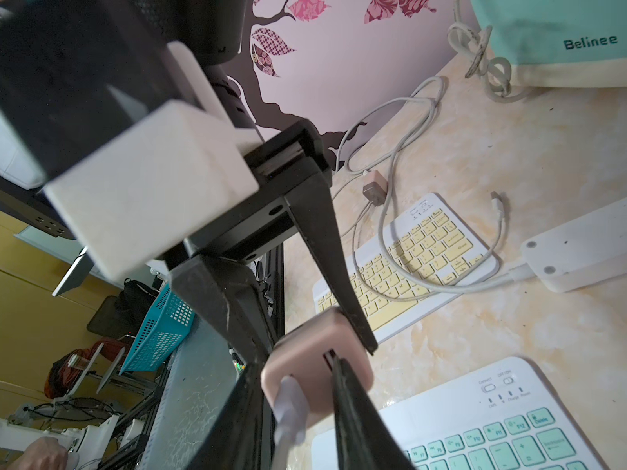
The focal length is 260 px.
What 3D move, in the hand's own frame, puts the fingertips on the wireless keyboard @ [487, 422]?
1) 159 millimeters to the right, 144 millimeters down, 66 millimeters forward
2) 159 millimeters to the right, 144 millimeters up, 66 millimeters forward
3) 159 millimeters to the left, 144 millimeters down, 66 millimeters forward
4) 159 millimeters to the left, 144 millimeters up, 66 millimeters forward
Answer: 1
